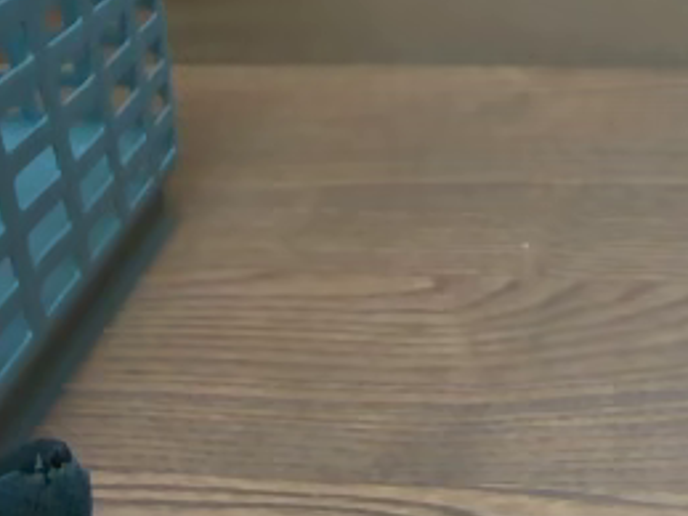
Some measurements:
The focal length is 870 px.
| camera range to pixel 612,91 | 552 millimetres. |
| pixel 11,384 depth estimate | 335 millimetres. |
| nearest pick (pixel 482,129, pixel 163,344) | Pixel 163,344. |
| pixel 423,501 vs pixel 442,102 nearer | Pixel 423,501. |
| straight-line distance pixel 11,384 to pixel 163,344 | 77 millimetres. |
| pixel 203,267 camera depth | 447 millimetres. |
| distance from pixel 442,102 to pixel 203,267 | 211 millimetres. |
